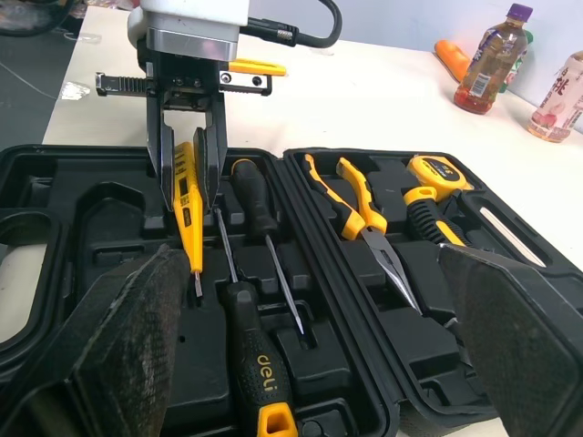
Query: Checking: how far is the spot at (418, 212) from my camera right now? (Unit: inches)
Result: 10.9 inches or so.
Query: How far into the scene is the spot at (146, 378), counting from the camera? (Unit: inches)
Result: 2.6 inches from the camera.
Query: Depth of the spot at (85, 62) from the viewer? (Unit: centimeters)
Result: 43.7 centimeters, roughly.
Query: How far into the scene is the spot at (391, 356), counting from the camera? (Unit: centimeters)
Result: Around 17.5 centimeters.
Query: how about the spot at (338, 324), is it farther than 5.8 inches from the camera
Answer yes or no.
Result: yes
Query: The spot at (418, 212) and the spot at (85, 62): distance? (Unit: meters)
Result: 0.429 meters or so.
